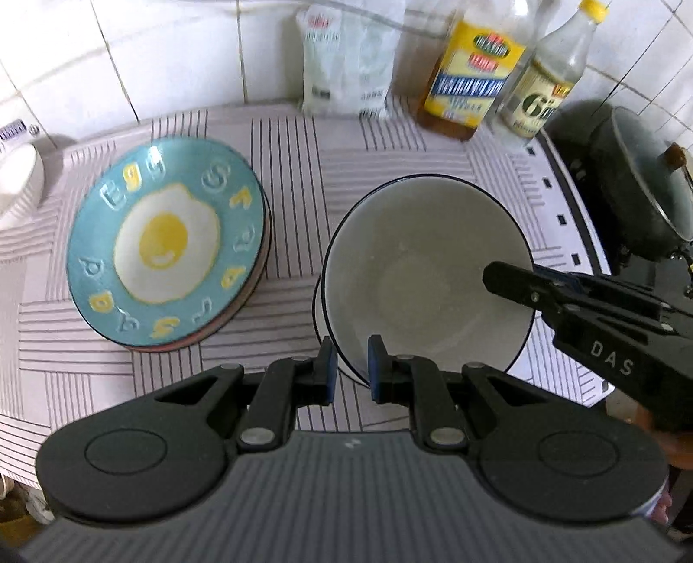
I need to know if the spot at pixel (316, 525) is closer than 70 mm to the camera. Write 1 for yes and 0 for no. 1
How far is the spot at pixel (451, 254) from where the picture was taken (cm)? Approximately 18.1 cm.
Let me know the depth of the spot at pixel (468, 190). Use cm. Approximately 16.0 cm.
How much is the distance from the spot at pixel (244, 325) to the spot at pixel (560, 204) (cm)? Approximately 42.2 cm.
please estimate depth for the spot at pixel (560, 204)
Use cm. Approximately 37.8 cm.
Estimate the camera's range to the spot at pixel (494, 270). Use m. Approximately 0.167 m.
